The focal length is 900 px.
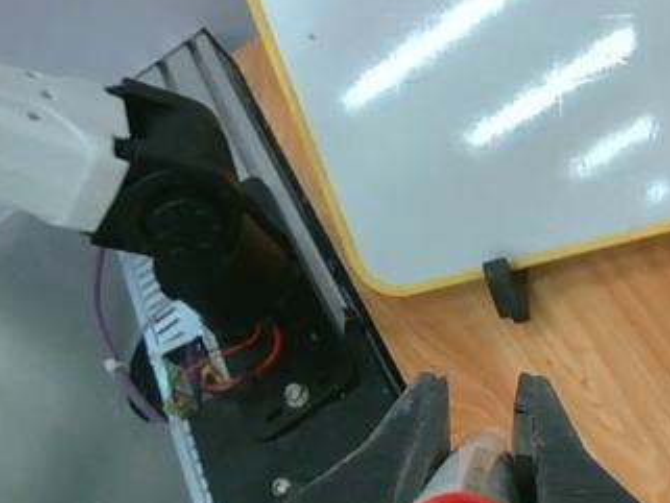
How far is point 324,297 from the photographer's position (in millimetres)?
558

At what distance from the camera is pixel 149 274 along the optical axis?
0.657 meters

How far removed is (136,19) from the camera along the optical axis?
77.9cm

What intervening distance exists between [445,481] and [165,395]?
50.7 cm

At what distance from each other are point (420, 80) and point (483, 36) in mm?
39

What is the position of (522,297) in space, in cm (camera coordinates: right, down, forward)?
(9.9, 2.4, 46.2)

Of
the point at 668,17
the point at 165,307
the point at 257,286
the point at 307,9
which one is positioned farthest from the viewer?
the point at 165,307

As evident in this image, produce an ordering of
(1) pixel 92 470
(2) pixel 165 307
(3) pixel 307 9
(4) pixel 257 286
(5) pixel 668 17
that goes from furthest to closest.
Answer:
(2) pixel 165 307 > (1) pixel 92 470 > (4) pixel 257 286 > (3) pixel 307 9 > (5) pixel 668 17

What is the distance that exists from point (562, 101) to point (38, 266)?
1.495ft

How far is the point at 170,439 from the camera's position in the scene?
1.842 feet

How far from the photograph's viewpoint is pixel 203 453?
0.538 meters

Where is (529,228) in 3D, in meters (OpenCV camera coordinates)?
(0.101, -0.012, 0.453)

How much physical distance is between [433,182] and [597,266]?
10.0 cm

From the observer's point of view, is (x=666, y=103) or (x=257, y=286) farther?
(x=257, y=286)

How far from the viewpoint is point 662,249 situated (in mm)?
452

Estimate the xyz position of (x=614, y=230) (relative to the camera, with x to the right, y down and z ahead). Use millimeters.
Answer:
(142, -11, 437)

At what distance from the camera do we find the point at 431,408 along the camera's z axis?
0.127 m

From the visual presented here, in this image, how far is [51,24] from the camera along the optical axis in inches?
29.99

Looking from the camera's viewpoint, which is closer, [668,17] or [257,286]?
[668,17]

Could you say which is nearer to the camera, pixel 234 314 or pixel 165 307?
pixel 234 314

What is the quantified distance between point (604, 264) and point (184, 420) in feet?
0.875

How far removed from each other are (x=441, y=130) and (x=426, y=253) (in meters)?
0.068

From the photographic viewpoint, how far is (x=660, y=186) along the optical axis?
420mm
